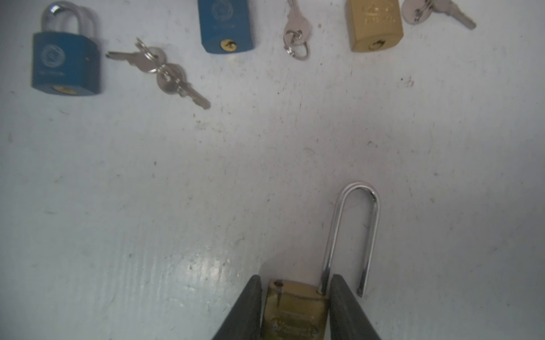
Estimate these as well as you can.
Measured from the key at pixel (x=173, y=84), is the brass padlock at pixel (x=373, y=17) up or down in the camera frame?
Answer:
up
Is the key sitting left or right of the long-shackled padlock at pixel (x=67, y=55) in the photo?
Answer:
right
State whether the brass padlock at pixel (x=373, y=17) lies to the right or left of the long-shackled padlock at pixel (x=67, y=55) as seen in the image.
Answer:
right
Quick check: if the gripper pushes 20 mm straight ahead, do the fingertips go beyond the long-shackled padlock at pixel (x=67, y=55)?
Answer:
nope
